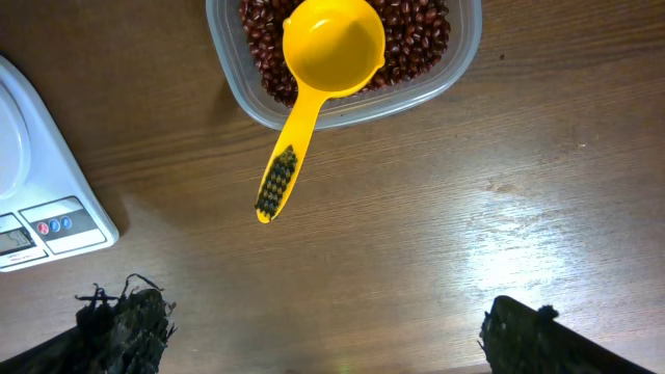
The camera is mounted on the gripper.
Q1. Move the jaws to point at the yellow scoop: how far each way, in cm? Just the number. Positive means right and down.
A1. [0.2, -7.4]

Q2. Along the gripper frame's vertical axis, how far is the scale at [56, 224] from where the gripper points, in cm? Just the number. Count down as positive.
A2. 10.2

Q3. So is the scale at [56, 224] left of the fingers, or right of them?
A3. left

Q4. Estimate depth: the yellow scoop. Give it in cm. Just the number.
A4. 21.7

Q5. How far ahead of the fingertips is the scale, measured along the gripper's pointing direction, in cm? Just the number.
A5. 21.3

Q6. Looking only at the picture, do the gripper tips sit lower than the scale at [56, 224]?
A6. yes

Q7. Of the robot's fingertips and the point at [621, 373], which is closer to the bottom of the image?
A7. the point at [621, 373]

